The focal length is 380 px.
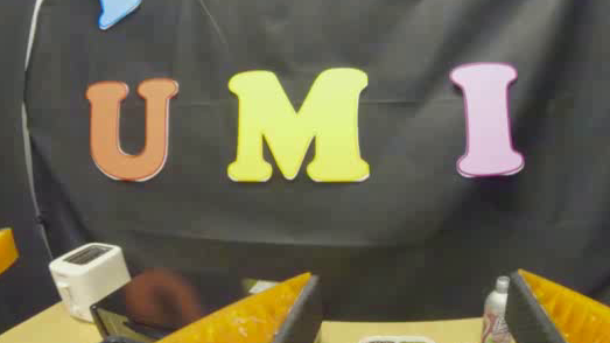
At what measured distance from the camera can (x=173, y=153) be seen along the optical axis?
92.4 cm

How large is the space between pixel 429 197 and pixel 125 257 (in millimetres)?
838

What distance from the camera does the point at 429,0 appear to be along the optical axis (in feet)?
2.767

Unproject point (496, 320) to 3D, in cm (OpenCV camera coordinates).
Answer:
(34.3, 34.0, 60.7)

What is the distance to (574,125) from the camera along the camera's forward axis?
0.776m

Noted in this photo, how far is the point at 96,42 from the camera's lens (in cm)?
87.4

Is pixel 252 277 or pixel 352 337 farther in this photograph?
pixel 252 277

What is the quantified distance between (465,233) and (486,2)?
69.4cm

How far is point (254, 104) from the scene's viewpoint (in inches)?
36.41

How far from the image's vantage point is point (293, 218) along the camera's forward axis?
943 millimetres

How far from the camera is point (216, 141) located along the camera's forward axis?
0.930 meters

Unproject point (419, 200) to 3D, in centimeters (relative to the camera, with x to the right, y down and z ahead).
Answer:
(27.6, 8.2, 88.7)

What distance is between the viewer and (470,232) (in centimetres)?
86.5

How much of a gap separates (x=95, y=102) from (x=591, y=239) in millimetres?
1425

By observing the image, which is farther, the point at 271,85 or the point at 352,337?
the point at 271,85

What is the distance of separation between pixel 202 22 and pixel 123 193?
0.551 m
